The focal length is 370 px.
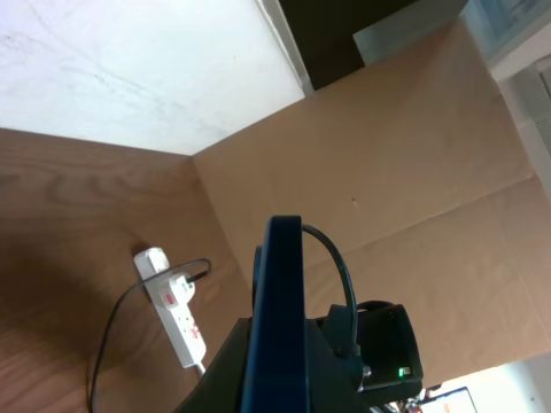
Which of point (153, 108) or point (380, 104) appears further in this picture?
point (380, 104)

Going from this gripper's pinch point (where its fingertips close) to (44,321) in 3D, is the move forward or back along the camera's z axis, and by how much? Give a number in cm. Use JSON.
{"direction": "forward", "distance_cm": 32.5}

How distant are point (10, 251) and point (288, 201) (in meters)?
0.68

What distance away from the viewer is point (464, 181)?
2.897ft

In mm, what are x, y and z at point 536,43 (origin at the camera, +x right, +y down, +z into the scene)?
(1710, -1071, 2391)

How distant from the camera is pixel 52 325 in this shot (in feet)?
1.40

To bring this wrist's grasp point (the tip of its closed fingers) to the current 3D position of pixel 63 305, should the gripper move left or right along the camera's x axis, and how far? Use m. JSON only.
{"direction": "left", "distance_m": 0.258}

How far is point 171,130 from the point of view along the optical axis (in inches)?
30.70

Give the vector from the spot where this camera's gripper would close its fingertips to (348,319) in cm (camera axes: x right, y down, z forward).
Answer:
(5.3, 4.9, 17.8)

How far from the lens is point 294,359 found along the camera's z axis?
60mm

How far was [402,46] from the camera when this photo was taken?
929mm

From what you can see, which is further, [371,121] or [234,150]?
[234,150]

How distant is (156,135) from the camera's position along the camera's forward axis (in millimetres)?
774

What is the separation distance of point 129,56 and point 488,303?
0.93 meters

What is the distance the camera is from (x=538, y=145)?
3098 millimetres

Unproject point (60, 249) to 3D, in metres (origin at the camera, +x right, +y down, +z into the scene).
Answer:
(-0.279, 0.056, 0.484)

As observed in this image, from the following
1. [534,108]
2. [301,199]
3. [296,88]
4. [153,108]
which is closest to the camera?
[153,108]

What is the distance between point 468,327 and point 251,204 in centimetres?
63.6

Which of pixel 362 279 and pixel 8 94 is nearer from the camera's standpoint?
pixel 8 94

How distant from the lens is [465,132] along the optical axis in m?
0.87

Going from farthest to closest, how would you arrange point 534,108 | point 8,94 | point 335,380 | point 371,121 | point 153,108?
point 534,108 → point 371,121 → point 153,108 → point 8,94 → point 335,380

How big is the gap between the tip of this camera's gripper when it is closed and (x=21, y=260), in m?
0.44

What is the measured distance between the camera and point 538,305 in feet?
2.84

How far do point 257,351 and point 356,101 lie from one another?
3.078 feet

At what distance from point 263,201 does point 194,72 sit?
508 mm

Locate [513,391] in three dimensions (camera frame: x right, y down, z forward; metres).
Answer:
(1.963, 1.528, 3.008)

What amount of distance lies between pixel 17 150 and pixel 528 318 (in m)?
1.07
